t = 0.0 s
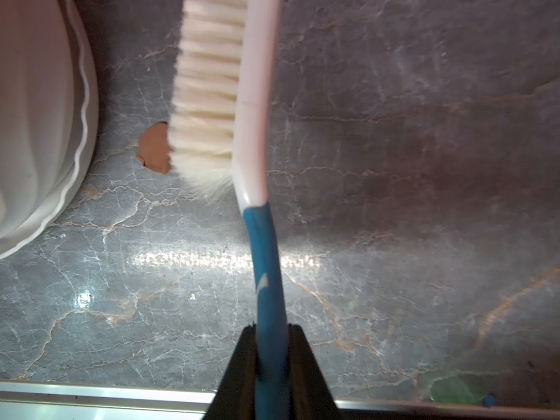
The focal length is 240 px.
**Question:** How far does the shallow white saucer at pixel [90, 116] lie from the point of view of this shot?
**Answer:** 143 mm

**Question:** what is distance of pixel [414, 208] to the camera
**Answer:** 162 mm

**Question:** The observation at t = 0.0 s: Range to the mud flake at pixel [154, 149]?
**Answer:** 152 mm

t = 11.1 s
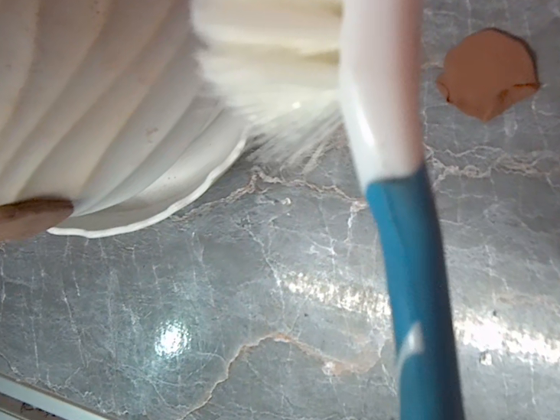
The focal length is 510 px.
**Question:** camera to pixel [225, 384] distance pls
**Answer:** 254 mm

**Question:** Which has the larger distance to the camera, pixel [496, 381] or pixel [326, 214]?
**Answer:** Pixel [326, 214]

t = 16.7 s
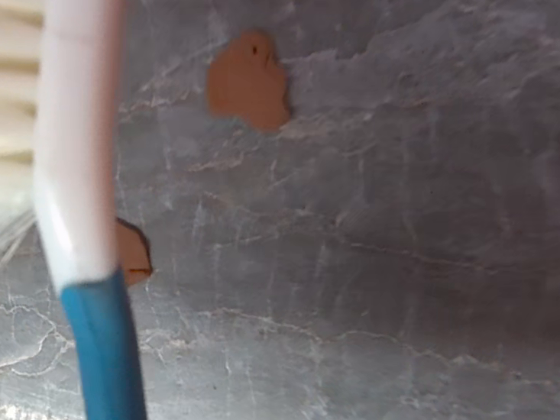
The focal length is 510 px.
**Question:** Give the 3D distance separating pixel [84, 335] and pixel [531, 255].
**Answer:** 181 mm

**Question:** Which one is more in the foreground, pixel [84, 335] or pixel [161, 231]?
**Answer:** Pixel [84, 335]

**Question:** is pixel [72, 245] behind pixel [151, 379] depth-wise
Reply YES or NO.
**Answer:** NO

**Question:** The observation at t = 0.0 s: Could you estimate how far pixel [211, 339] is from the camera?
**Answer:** 178 mm

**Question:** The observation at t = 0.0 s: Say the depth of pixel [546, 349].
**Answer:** 181 mm

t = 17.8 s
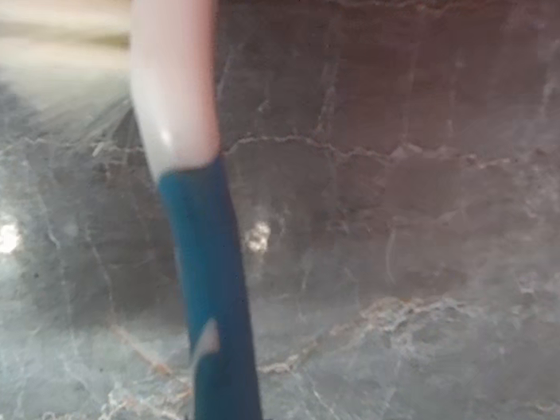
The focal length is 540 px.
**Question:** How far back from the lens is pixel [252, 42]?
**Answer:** 110 mm

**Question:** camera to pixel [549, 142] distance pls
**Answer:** 139 mm

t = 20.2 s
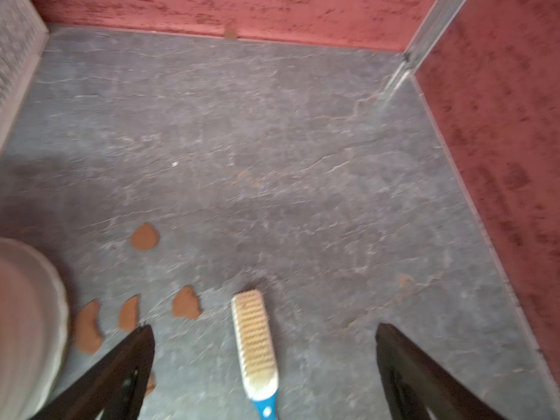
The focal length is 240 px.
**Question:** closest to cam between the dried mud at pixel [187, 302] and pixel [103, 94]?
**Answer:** The dried mud at pixel [187, 302]

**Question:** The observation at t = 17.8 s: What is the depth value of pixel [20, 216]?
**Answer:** 110 mm

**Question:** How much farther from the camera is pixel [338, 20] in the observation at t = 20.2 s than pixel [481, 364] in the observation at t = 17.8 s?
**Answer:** 333 mm

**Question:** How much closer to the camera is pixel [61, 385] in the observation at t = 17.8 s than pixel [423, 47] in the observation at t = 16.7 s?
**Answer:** 84 mm

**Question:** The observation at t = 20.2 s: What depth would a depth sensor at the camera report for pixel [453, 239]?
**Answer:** 359 mm

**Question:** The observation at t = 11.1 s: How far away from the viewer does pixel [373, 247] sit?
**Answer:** 206 mm

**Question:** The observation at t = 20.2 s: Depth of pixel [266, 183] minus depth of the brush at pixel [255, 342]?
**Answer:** 107 mm

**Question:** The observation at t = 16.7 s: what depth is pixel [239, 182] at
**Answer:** 201 mm

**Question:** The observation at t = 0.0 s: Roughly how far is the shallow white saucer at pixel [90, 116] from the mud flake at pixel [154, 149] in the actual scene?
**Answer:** 41 mm

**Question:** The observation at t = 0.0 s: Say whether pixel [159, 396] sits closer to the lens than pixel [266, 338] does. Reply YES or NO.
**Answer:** NO

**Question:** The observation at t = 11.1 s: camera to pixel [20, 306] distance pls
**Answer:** 319 mm

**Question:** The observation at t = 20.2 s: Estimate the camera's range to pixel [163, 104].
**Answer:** 367 mm

